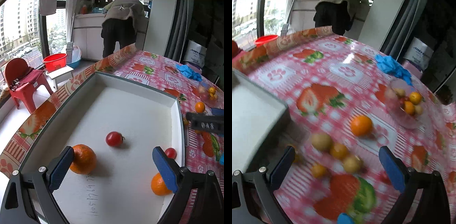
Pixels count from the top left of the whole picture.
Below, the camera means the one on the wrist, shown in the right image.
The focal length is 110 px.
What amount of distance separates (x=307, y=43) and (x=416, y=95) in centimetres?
38.0

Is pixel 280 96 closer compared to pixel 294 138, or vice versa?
pixel 294 138

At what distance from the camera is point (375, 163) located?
0.148m

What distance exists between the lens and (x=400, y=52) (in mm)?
868

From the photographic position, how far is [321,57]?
0.886 feet

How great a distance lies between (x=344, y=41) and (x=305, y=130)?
42.7 centimetres

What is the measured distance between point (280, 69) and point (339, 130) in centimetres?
20.0

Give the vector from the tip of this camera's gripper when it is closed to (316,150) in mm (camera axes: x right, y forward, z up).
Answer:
(-30, 10, -9)

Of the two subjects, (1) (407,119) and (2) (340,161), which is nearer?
(2) (340,161)

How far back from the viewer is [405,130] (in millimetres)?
206

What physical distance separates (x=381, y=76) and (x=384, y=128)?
0.179 metres

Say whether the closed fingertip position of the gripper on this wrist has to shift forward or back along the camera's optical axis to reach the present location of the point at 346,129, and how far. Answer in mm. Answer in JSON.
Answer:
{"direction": "forward", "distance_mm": 41}

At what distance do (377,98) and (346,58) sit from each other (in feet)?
0.545

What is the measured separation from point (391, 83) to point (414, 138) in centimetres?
13.5

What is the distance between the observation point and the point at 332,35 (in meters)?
0.415

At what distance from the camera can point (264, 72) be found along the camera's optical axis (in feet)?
0.612

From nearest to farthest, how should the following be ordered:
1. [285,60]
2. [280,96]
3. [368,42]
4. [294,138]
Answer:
[294,138] → [280,96] → [285,60] → [368,42]

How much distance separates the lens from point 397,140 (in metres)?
0.185

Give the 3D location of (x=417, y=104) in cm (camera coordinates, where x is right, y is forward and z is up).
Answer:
(17.8, 20.9, 2.0)

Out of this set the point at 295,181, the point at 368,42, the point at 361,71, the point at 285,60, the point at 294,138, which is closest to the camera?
the point at 295,181

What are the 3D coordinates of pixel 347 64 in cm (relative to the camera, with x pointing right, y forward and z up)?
(1.2, 28.1, 13.5)

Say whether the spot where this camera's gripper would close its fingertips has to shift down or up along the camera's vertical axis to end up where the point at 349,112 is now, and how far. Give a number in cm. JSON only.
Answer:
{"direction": "up", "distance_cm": 4.2}

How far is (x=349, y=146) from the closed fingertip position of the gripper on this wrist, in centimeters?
3.2

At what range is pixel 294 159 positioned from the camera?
97 millimetres

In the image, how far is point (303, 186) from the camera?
0.104 m

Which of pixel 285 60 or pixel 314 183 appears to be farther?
pixel 285 60

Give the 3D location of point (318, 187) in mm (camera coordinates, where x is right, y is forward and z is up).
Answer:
(-31, 108, -97)
